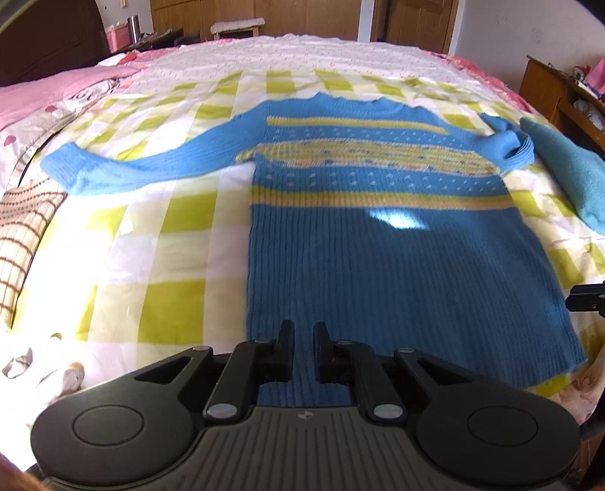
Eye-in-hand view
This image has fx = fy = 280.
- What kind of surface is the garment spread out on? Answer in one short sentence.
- It is spread out on a bed with a yellow-green and white checked cover.
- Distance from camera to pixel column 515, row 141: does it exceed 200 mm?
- yep
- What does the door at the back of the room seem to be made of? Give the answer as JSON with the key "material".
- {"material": "wood"}
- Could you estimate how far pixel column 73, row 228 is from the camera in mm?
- 262 mm
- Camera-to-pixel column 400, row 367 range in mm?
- 86 mm
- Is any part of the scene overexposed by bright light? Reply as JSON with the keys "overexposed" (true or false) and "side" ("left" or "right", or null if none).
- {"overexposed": true, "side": "left"}
